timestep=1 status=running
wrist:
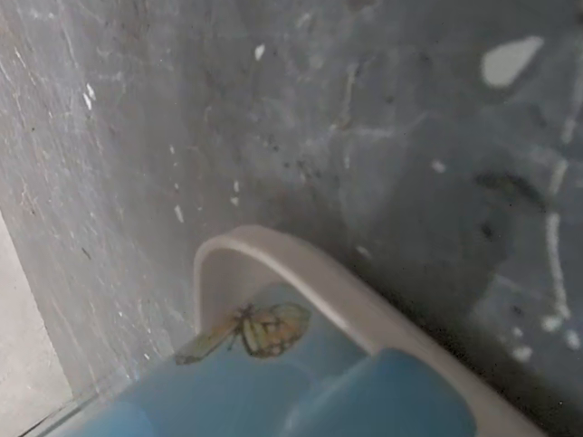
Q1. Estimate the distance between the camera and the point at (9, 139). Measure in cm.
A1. Approximately 33.3 cm.

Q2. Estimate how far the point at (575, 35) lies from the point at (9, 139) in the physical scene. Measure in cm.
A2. Approximately 30.6 cm.

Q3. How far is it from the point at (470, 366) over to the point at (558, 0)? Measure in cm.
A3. Approximately 6.9 cm.

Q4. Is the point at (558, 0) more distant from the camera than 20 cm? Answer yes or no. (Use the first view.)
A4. No.

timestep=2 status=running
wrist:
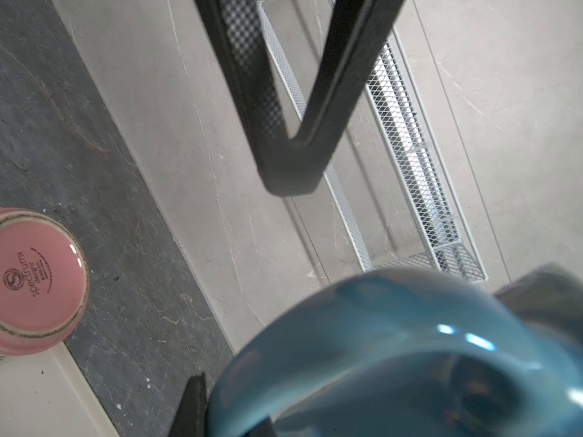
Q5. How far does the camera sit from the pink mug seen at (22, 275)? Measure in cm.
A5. Approximately 15.2 cm.

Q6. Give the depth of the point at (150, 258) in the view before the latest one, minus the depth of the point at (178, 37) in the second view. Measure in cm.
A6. -22.2 cm.

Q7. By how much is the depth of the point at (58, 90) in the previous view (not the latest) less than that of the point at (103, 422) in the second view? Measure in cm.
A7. 3.7 cm.

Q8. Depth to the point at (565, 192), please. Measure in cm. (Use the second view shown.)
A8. Approximately 52.3 cm.

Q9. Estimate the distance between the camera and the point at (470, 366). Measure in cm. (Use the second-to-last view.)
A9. Approximately 14.0 cm.

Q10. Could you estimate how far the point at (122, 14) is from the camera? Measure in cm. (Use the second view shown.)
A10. Approximately 46.4 cm.

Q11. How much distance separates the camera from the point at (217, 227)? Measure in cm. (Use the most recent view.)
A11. Approximately 56.2 cm.

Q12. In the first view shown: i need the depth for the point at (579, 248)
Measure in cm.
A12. Approximately 11.1 cm.

